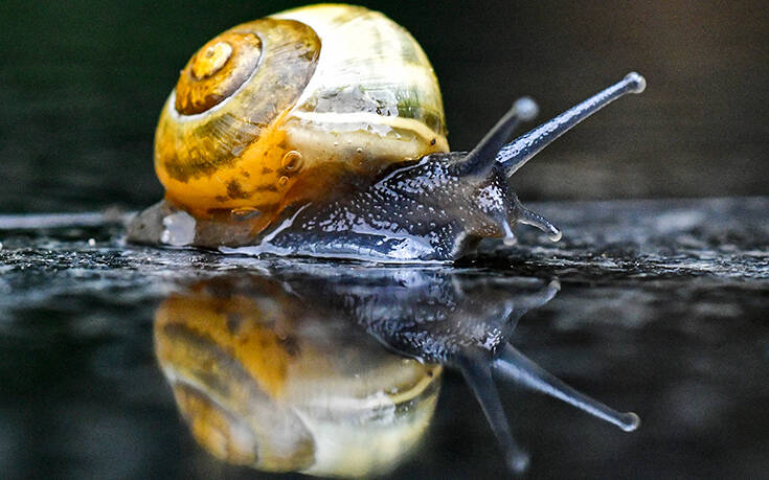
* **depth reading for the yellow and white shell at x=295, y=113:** 0.082 metres.
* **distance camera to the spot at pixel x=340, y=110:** 0.081 metres.
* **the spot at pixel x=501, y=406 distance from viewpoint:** 0.051 metres.
